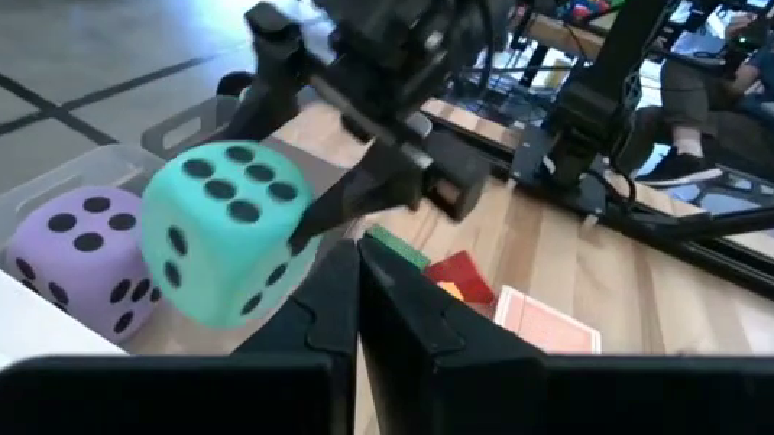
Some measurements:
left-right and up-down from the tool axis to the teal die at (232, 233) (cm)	left 5 / down 5
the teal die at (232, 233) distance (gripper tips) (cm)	13
